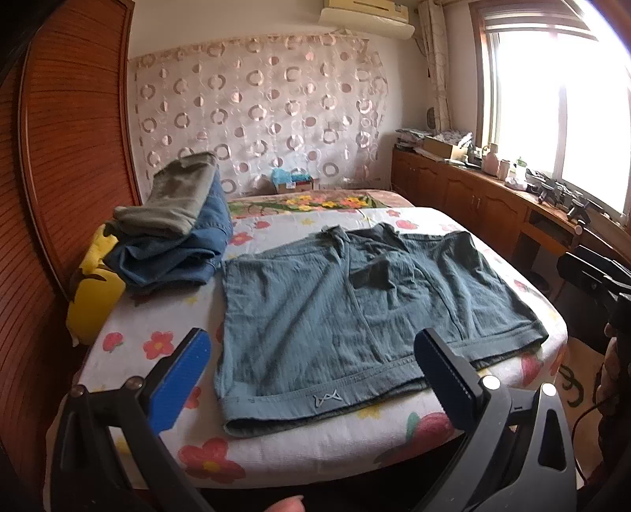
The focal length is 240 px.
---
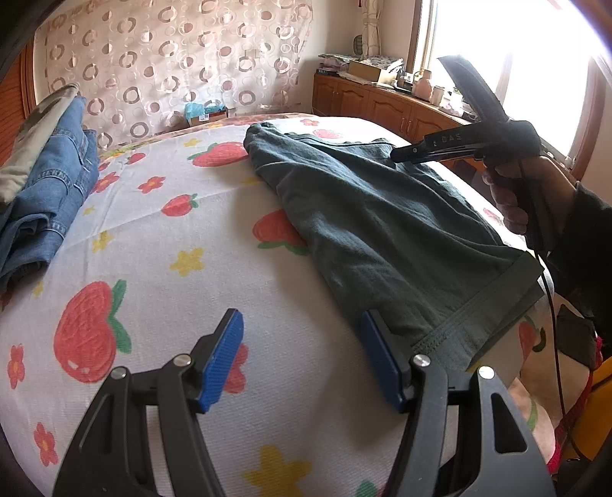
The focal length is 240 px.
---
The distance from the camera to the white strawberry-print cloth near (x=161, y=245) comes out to 16 cm.
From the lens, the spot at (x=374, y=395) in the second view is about 10 cm away.
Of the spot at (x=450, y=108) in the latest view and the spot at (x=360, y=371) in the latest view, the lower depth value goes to the spot at (x=360, y=371) in the latest view.
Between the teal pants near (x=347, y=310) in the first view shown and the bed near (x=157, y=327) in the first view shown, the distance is 24 cm.
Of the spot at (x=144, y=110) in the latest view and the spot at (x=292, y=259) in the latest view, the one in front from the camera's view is the spot at (x=292, y=259) in the latest view.
